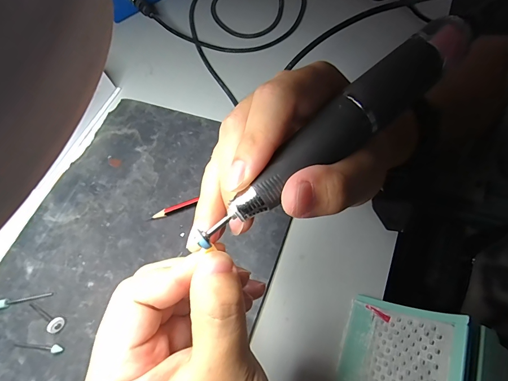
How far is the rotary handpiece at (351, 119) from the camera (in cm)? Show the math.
Opposite edges: (200, 245), (466, 24)
True size ≈ 16.4 cm
Size in pixels = √((466 - 200)² + (245 - 24)²) = 346 px
Focal length ≈ 320 px
Depth = focal length · true size / size in pixels = 320 · 16.4 / 346 = 15.2 cm
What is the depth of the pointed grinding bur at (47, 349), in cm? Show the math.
Opposite edges: (14, 346), (64, 348)
True size ≈ 4.0 cm
Size in pixels = √((64 - 14)² + (348 - 346)²) = 50 px
Depth = focal length · true size / size in pixels = 320 · 4.0 / 50 = 25.6 cm
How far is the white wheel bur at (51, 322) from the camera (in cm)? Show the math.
Opposite edges: (29, 306), (65, 325)
True size ≈ 3.4 cm
Size in pixels = √((65 - 29)² + (325 - 306)²) = 41 px
Depth = focal length · true size / size in pixels = 320 · 3.4 / 41 = 26.5 cm
